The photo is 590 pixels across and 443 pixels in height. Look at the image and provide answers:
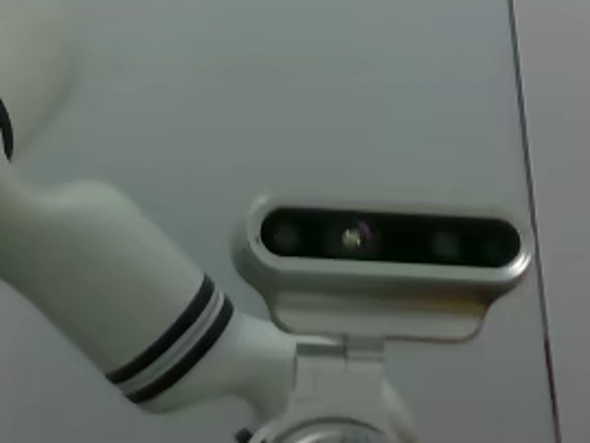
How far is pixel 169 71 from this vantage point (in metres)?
0.811

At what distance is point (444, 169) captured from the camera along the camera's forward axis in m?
0.806

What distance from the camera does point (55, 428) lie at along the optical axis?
2.667 ft

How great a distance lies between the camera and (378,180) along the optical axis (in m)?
0.809

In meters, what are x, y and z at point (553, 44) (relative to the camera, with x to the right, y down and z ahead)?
(0.154, -0.105, 0.799)

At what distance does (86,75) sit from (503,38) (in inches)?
10.01

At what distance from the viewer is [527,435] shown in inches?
31.44

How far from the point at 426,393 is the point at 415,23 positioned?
0.731ft

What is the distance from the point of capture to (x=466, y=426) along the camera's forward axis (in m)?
0.800

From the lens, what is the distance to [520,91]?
800 millimetres

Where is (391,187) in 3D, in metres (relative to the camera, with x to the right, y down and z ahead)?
(0.059, -0.021, 0.809)

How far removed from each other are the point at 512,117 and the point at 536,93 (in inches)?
0.79

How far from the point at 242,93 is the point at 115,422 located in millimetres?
216

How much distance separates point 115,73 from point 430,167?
0.662ft

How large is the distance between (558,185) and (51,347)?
32.2 centimetres

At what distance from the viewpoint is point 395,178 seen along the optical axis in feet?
2.652

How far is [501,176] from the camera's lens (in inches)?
31.68

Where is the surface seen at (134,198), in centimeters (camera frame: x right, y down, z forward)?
(-9.9, -1.4, 81.6)
